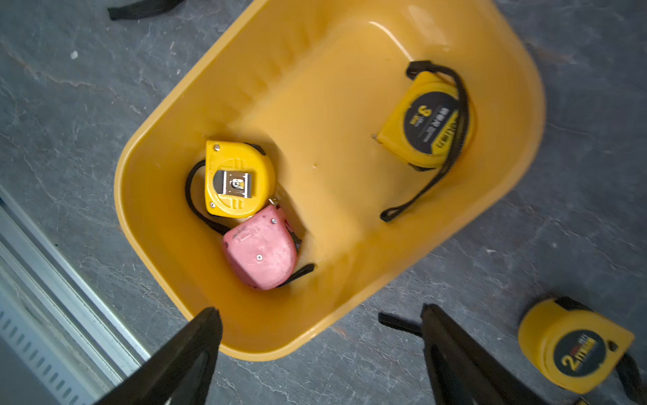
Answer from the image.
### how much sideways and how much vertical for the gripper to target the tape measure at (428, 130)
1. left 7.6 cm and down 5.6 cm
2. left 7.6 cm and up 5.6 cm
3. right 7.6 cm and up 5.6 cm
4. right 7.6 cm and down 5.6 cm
3. right 7.6 cm and up 5.6 cm

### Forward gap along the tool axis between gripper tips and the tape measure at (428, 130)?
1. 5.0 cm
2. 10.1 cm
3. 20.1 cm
2. 10.1 cm

